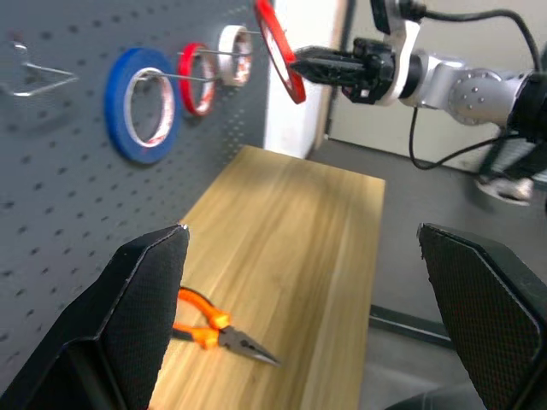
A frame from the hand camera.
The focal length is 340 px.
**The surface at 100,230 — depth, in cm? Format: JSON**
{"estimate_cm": 32.0}

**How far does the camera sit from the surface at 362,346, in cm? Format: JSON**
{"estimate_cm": 36.7}

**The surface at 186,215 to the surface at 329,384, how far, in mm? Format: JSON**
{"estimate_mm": 296}

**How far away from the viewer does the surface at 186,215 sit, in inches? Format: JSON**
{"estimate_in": 19.5}

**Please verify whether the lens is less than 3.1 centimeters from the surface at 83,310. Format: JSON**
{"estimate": false}

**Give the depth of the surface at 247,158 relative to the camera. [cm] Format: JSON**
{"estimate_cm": 63.7}

